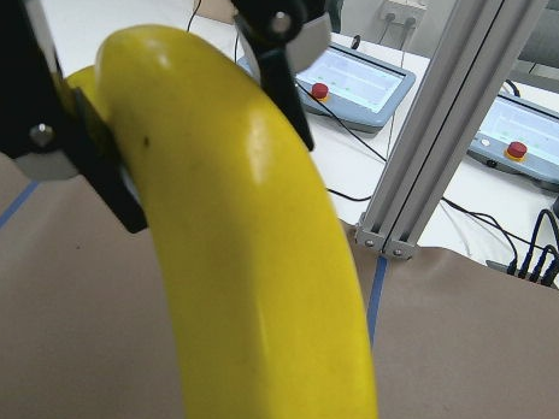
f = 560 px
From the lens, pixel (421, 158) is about 21.4 inches away.
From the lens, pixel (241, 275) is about 4.4 inches away.
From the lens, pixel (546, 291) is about 25.4 inches away.
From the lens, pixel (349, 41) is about 46.9 inches away.
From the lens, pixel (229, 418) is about 4.5 inches away.
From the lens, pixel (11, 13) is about 3.8 inches away.
